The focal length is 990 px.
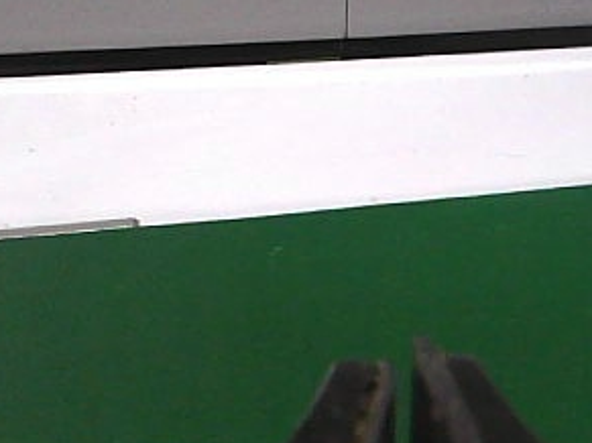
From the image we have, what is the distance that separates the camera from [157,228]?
0.398 meters

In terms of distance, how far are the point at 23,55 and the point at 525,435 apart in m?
0.526

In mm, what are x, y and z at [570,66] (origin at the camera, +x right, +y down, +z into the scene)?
(161, -92, 572)

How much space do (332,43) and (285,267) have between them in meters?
0.238

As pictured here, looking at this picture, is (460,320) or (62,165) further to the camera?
(62,165)

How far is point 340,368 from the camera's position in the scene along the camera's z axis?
0.374 feet

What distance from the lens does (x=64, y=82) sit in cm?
56.8

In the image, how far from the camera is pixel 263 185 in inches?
20.03

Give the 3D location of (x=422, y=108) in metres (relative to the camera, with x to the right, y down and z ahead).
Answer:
(0.070, -0.063, 0.549)

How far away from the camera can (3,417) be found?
342 mm

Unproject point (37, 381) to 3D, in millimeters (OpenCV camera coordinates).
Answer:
(-87, 54, 352)

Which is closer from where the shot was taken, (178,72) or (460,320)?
(460,320)

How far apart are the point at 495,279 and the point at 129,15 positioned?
28.2cm

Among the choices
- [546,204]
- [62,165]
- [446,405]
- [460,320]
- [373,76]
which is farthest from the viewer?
[373,76]

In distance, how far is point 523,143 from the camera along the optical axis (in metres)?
0.527

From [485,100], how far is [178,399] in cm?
28.4

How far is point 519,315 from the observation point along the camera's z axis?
1.191ft

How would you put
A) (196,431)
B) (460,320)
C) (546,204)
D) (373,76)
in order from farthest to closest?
(373,76) → (546,204) → (460,320) → (196,431)

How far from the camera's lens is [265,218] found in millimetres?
400

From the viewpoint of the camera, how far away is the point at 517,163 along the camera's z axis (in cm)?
51.6

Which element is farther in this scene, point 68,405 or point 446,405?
point 68,405

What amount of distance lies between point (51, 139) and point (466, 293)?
10.28 inches

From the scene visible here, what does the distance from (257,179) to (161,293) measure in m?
0.147
